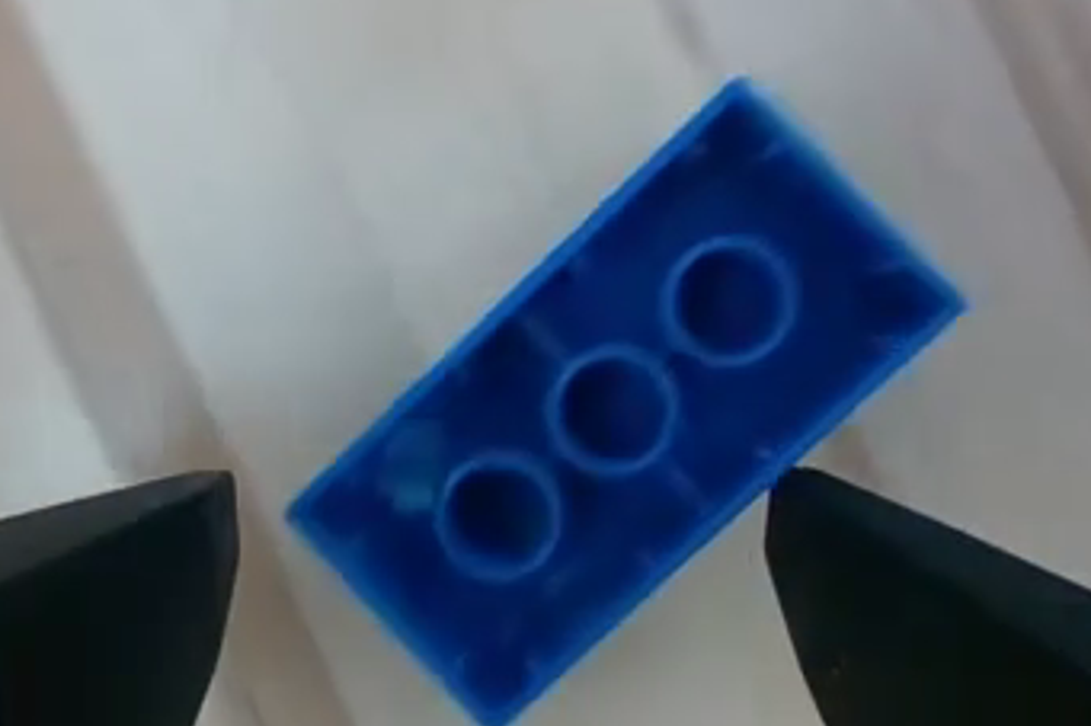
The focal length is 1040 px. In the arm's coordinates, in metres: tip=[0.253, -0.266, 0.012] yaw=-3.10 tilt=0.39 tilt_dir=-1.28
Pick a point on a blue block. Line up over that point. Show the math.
Blue block: at (628, 404)
Where the gripper would land: (500, 519)
Offset right in the picture ≈ 0.014 m
Offset up in the picture ≈ 0.012 m
Picture right, in the arm's axes = (cos(yaw), sin(yaw)) = (cos(-3.10), sin(-3.10)) = (-0.999, -0.042)
Picture up, in the arm's axes = (-sin(yaw), cos(yaw)) = (0.042, -0.999)
Move = offset right × picture right + offset up × picture up = 0.014 × (-0.999, -0.042) + 0.012 × (0.042, -0.999) = (-0.013, -0.013) m
Goal = tip + move = (0.253, -0.266) + (-0.013, -0.013) = (0.240, -0.279) m
Distance to move = √((-0.013)² + (-0.013)²) = 0.018 m
Lined up to begin with (within 0.02 m)? 0.018 < 0.02, so yes
